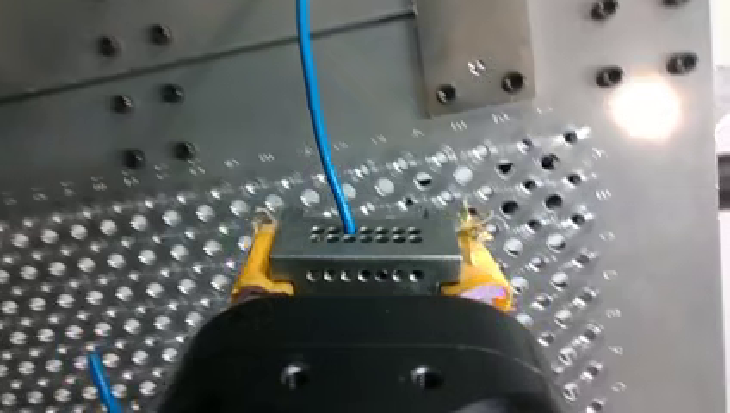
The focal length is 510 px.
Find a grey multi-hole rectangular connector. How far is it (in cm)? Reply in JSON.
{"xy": [398, 258], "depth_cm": 11.3}
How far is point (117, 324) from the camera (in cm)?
30.8
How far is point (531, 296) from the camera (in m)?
0.262
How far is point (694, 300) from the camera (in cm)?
24.9
